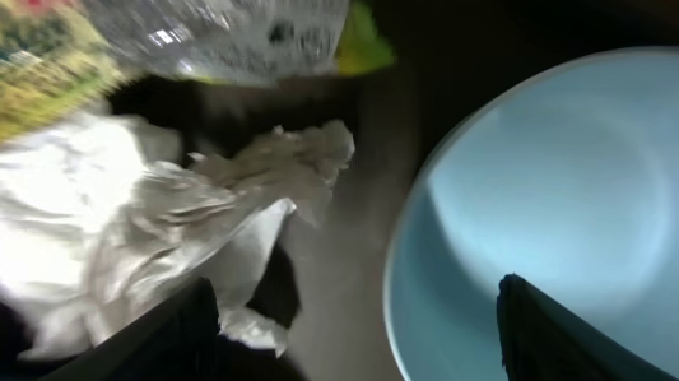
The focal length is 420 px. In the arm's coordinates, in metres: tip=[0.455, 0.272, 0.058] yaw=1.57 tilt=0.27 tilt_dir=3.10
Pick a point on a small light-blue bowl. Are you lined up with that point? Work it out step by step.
Small light-blue bowl: at (586, 190)
Where the gripper would land: (348, 228)
Offset right in the image ≈ 0.087 m
Offset up in the image ≈ 0.016 m
Image right, in the arm's axes = (cos(yaw), sin(yaw)) = (cos(1.57), sin(1.57)) = (0.001, 1.000)
Image up, in the arm's axes = (-sin(yaw), cos(yaw)) = (-1.000, 0.001)
Move = offset right × image right + offset up × image up = 0.087 × (0.001, 1.000) + 0.016 × (-1.000, 0.001) = (-0.016, 0.087) m
Target = tip + move = (0.455, 0.272) + (-0.016, 0.087) = (0.439, 0.359) m
Distance to move = √((-0.016)² + 0.087²) = 0.088 m
Lined up (within 0.02 m)? 0.088 ≥ 0.02, so no
